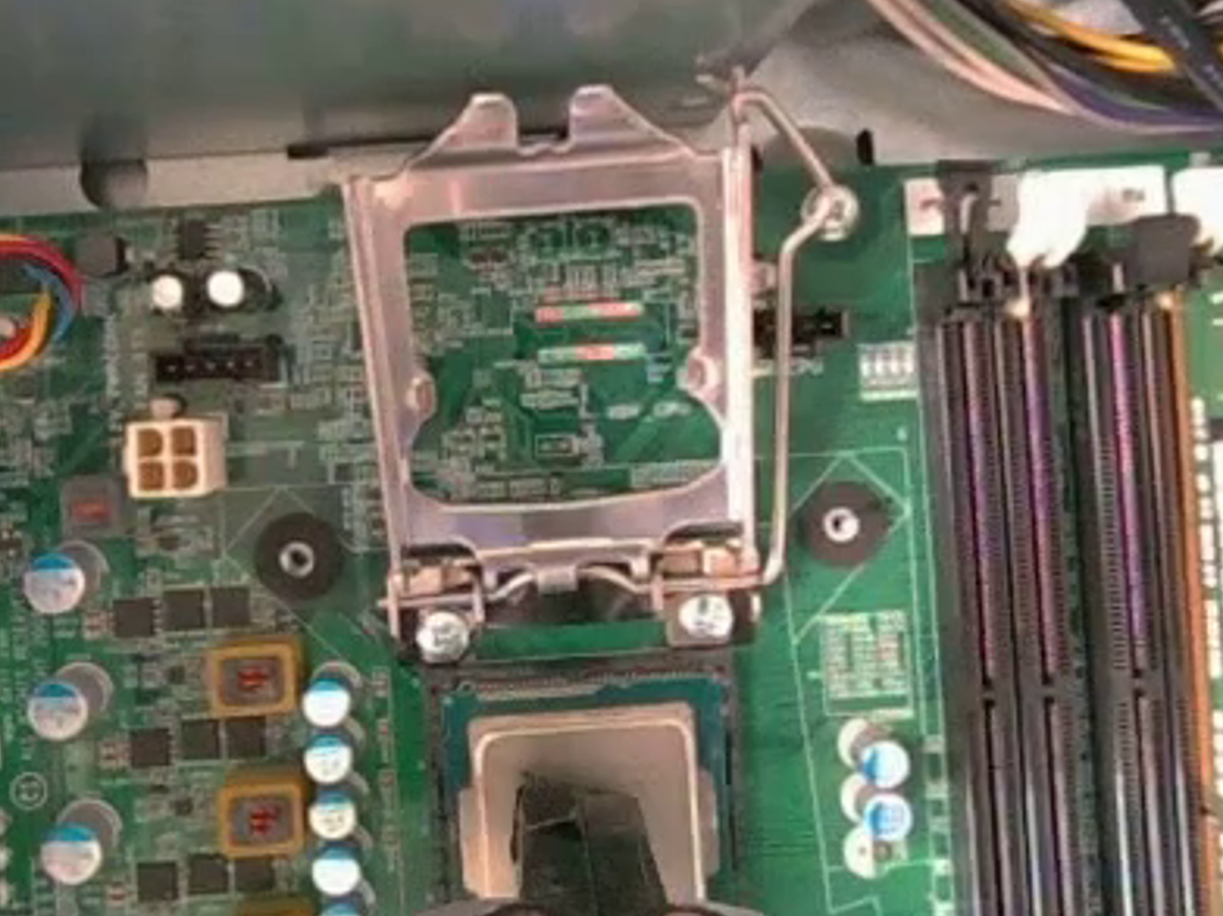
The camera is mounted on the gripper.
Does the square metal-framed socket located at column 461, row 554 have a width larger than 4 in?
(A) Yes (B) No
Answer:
(B)
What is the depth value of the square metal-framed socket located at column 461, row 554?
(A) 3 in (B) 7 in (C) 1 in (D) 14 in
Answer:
(B)
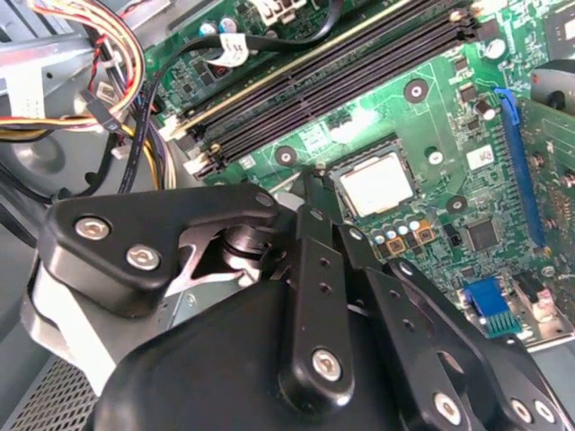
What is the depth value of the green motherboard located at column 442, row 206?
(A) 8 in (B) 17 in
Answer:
(A)
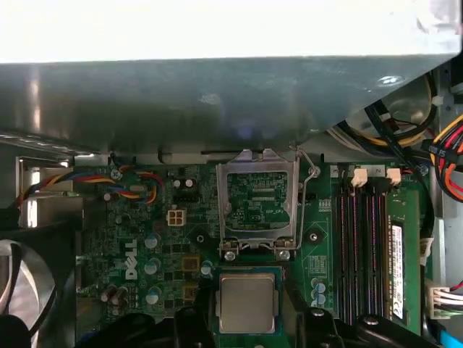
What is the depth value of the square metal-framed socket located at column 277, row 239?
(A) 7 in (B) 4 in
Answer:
(A)
